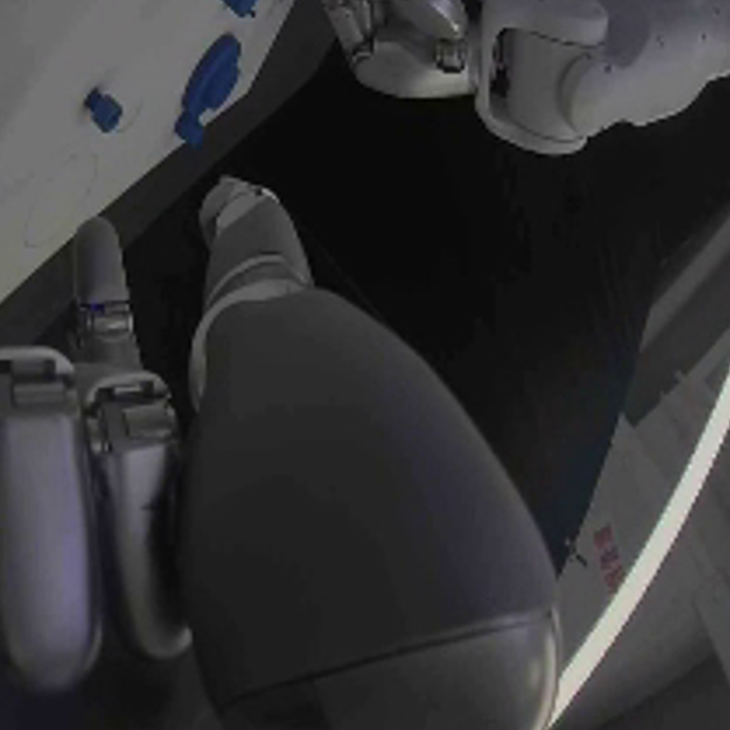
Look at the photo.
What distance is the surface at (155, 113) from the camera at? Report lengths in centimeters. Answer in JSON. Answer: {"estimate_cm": 26.5}
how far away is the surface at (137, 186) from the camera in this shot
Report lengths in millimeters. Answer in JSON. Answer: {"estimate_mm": 349}
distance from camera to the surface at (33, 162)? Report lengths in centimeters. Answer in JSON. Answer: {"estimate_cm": 15.1}
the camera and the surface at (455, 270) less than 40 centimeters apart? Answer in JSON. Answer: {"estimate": false}
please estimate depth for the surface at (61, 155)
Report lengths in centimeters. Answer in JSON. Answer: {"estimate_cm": 17.3}
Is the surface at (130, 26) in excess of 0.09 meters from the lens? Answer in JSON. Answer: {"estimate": true}
